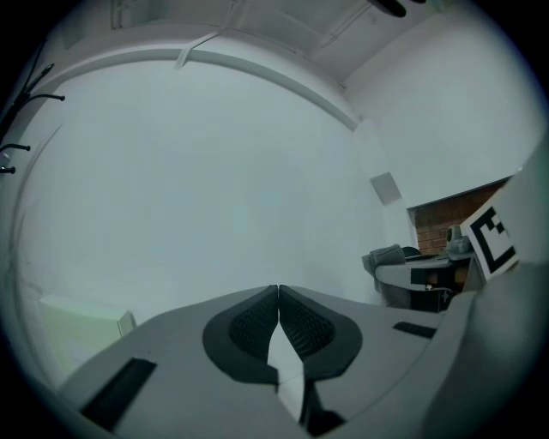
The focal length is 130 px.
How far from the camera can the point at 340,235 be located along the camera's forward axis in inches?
18.84

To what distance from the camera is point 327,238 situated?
44.3cm

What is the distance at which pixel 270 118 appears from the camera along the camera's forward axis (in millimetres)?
458

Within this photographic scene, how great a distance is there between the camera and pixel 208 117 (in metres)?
0.334

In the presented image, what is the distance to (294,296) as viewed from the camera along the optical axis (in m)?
0.088

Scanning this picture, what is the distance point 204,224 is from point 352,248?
21.71 inches

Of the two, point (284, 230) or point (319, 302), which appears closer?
point (319, 302)

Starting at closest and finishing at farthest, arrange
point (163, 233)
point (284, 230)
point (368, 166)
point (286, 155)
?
point (163, 233)
point (284, 230)
point (286, 155)
point (368, 166)

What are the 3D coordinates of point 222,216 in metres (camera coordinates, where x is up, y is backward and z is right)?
(0.007, -0.304, -0.134)

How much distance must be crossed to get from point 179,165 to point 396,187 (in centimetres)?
110.3

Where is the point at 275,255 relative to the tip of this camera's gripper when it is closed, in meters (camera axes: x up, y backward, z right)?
(-0.043, -0.232, -0.012)

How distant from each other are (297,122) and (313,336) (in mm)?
720

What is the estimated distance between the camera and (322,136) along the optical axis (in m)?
0.597

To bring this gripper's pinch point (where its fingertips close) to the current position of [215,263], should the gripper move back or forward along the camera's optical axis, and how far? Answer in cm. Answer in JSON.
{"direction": "forward", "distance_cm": 16.3}

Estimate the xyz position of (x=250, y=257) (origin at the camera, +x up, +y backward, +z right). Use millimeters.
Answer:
(-95, -311, -68)

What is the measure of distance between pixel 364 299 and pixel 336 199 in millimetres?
483

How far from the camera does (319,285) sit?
0.384 metres

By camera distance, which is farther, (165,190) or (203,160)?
(203,160)

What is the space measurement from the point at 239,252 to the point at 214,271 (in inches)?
2.93

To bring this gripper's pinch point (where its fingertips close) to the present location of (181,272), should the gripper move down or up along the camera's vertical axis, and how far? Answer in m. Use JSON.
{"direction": "down", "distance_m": 0.062}

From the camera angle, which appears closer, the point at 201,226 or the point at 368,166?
the point at 201,226

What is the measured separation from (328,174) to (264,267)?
0.466 metres

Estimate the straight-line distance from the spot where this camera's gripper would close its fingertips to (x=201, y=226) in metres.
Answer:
0.251

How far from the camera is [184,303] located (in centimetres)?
21.8

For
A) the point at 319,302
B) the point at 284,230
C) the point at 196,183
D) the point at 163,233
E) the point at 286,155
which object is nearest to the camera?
the point at 319,302

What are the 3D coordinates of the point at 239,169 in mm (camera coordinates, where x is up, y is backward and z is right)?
(144, -349, -108)

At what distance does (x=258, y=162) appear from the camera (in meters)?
0.384
